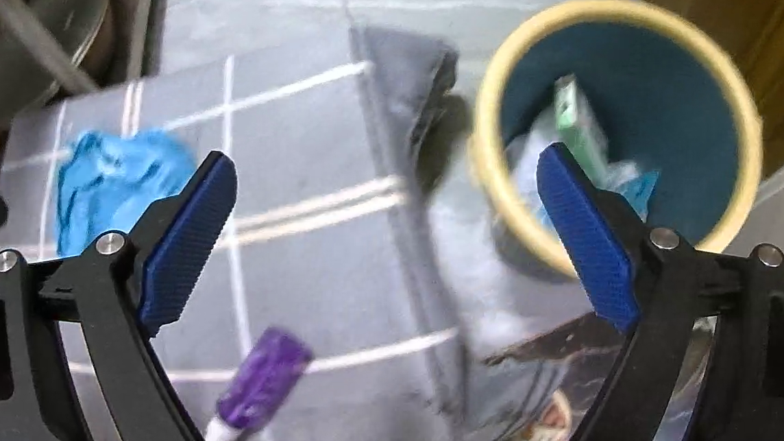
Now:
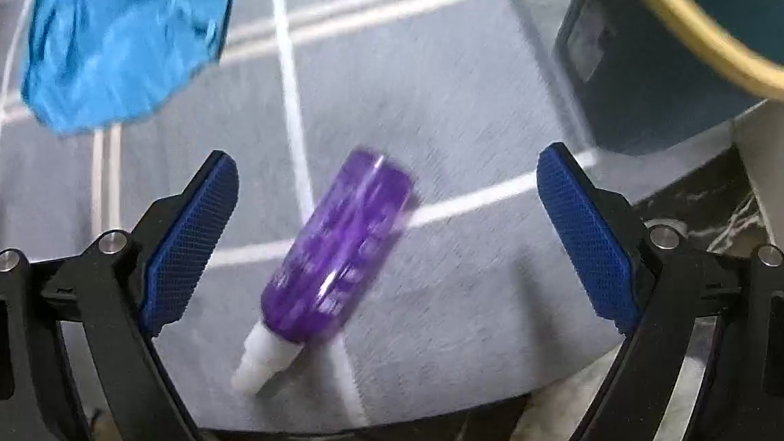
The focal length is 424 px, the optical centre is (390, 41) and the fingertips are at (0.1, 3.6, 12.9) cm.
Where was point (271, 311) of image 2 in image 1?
[222, 410]
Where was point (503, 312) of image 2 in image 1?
[366, 428]
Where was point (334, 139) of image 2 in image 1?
[263, 312]
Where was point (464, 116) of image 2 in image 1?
[347, 304]
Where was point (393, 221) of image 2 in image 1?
[290, 370]
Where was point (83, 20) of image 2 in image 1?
[96, 207]
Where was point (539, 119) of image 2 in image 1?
[398, 309]
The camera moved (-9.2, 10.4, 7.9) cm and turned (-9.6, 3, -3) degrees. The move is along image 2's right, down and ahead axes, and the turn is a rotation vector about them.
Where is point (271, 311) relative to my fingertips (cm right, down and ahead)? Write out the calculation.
Same point in image 1: (222, 410)
Lens distortion: too large to triangulate
Depth ≈ 14.1 cm
Right of the camera ≈ -4.8 cm
Down from the camera ≈ 11.0 cm
From the fingertips = (right, down, depth) - fingertips = (-4.8, 11.0, 14.1) - (0.1, 3.6, 12.9) = (-4.9, 7.4, 1.2) cm
Between the fingers? no
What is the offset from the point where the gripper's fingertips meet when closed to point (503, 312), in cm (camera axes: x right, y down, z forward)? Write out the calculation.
Same point in image 1: (366, 428)
Lens distortion: too large to triangulate
Depth ≈ 15.8 cm
Right of the camera ≈ 5.1 cm
Down from the camera ≈ 12.3 cm
From the fingertips = (right, down, depth) - fingertips = (5.1, 12.3, 15.8) - (0.1, 3.6, 12.9) = (5.0, 8.7, 2.9) cm
Between the fingers? no
